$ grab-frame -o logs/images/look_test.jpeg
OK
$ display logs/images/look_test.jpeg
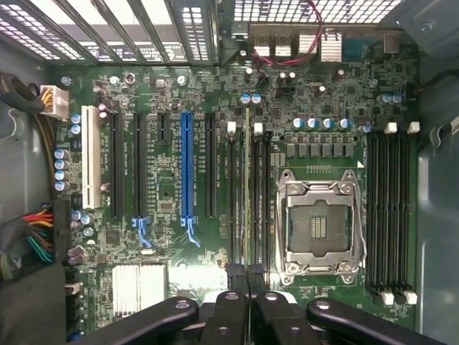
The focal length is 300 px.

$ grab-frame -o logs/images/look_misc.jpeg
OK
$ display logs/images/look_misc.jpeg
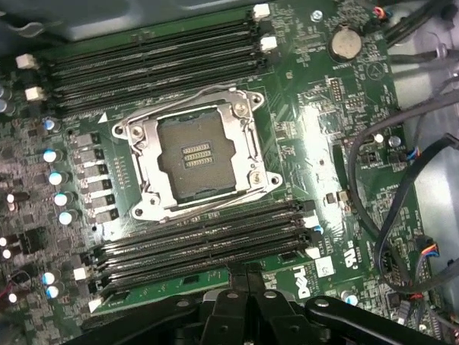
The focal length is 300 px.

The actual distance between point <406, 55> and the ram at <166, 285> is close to 9.5 inches.
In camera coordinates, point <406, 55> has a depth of 8.9 inches.
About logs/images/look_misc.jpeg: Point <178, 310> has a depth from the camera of 3.7 inches.
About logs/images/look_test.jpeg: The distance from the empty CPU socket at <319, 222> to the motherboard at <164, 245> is 5.5 inches.
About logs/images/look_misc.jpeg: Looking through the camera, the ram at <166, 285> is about 7.5 inches away.
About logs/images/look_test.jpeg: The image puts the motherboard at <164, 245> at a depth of 10.5 inches.
